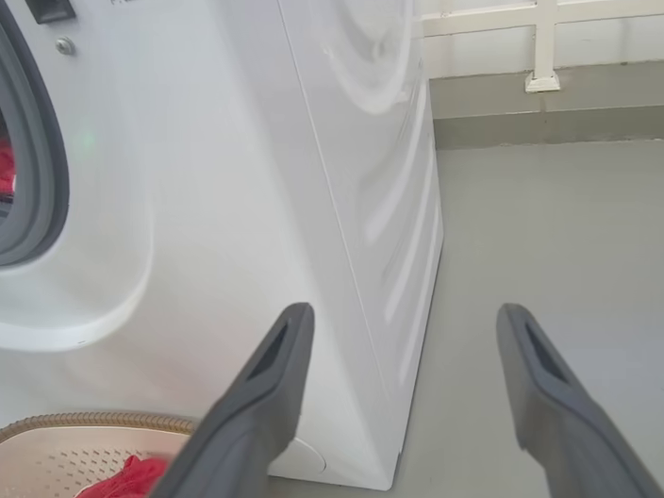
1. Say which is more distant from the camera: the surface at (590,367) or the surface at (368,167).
The surface at (590,367).
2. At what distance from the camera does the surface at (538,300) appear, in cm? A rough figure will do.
Around 57 centimeters.
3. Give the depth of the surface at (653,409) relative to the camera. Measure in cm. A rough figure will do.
Around 42 centimeters.
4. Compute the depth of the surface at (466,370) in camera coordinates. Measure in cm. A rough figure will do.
Around 52 centimeters.
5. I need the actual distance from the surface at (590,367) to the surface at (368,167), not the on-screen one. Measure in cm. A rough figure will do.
Around 35 centimeters.
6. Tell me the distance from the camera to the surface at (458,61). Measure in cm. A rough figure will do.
Around 96 centimeters.
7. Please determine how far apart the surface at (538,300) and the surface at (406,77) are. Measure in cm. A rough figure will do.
Around 33 centimeters.
